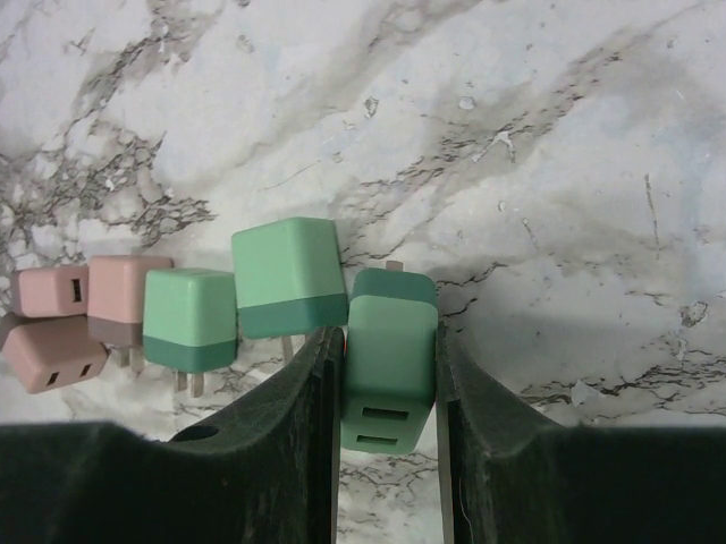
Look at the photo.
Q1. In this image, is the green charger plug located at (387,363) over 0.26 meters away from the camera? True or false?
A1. False

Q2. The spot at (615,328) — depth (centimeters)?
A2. 15.2 centimeters

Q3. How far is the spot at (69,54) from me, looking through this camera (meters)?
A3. 0.318 meters

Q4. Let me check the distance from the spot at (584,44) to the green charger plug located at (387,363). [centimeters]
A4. 11.9 centimeters

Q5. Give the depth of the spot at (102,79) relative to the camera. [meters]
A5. 0.300 meters

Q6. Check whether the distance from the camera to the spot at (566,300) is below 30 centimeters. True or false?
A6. True

